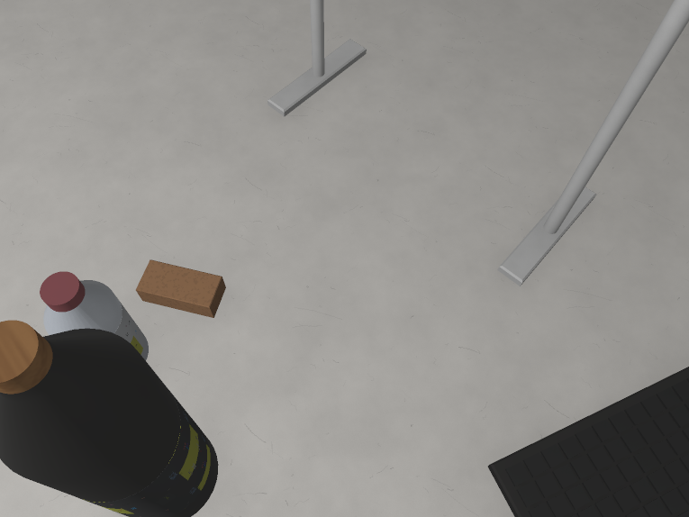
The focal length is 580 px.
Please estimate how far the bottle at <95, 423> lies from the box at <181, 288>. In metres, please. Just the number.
0.300
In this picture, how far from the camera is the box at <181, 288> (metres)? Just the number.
0.596
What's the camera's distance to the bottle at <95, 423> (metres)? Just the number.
0.303
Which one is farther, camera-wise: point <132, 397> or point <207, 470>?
point <207, 470>
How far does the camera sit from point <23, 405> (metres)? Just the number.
0.279
